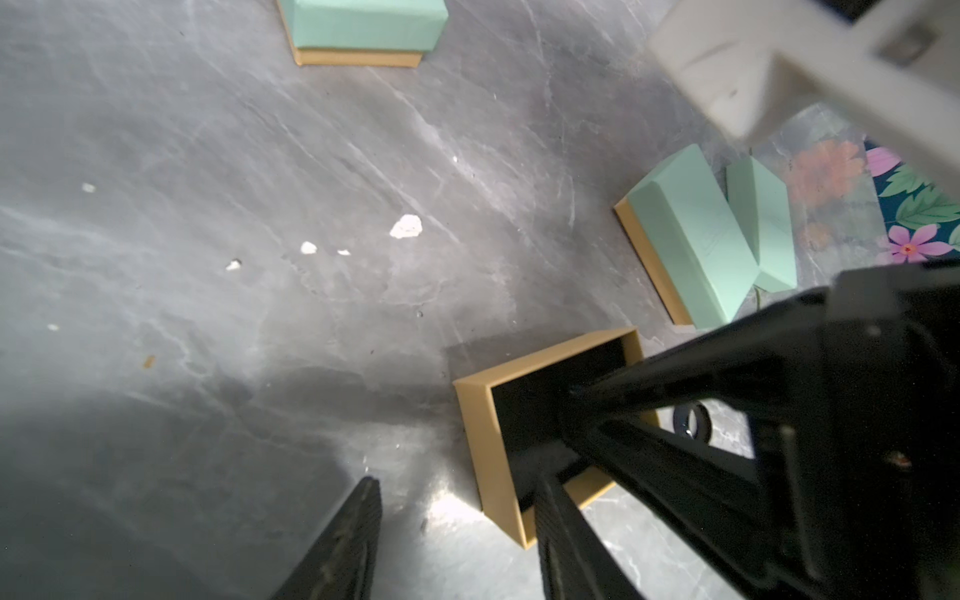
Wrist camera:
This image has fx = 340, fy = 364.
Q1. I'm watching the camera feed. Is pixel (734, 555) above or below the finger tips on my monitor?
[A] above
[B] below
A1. B

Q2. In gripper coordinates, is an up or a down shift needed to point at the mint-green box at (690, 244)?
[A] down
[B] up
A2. B

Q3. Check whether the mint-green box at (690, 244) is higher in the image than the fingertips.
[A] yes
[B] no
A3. A

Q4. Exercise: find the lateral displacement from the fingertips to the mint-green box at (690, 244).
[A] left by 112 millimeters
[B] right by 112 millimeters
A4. B

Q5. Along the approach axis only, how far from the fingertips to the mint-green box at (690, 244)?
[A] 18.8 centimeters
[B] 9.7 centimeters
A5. B

